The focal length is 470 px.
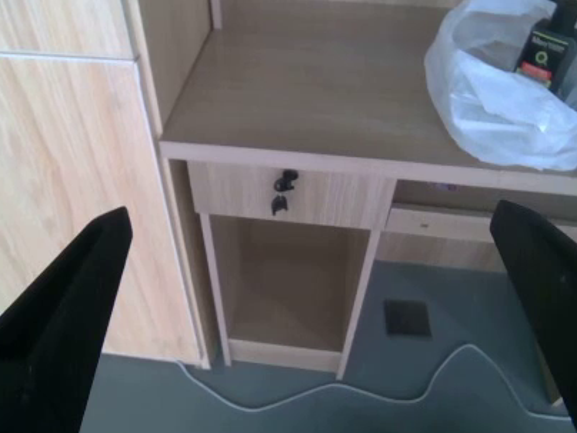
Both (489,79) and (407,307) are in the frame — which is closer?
(489,79)

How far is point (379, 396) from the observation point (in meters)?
1.084

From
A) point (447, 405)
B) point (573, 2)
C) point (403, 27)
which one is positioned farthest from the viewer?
point (447, 405)

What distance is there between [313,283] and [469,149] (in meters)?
0.600

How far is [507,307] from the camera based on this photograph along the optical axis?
4.105 ft

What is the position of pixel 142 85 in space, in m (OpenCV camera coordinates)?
(-0.179, -0.159, 0.567)

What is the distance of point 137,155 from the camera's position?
63.4cm

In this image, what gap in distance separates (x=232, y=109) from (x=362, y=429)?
0.763m

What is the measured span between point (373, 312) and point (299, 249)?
255 mm

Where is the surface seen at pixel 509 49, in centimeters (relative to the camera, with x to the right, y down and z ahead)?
(33.5, -25.4, 74.5)

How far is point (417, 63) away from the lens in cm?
77.7

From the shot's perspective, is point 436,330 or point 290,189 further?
point 436,330

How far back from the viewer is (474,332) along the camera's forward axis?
1203 millimetres

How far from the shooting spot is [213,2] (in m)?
0.803

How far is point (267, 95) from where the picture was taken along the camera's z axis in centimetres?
70.3

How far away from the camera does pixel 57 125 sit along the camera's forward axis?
0.607 meters

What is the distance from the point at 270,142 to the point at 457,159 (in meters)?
0.244

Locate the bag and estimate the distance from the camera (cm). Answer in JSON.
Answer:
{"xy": [509, 75], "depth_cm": 56.6}
